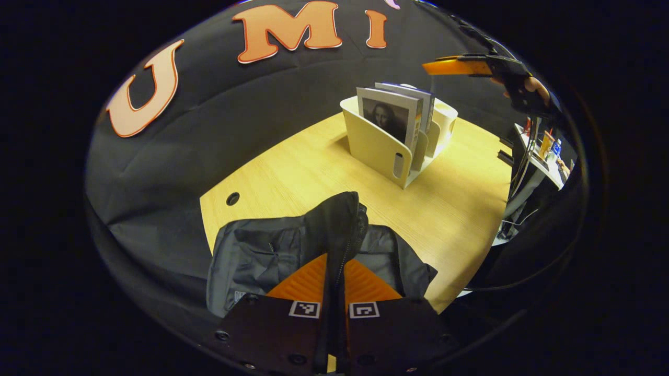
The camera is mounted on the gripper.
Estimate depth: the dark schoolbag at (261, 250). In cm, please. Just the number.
29.7
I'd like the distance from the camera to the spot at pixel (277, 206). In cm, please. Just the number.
44.9
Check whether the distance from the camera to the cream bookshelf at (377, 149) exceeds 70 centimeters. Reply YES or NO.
NO.
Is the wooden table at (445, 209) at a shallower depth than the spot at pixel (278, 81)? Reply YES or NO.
YES.
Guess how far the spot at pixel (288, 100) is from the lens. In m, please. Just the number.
0.513
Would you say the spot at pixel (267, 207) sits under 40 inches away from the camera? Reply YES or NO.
YES.
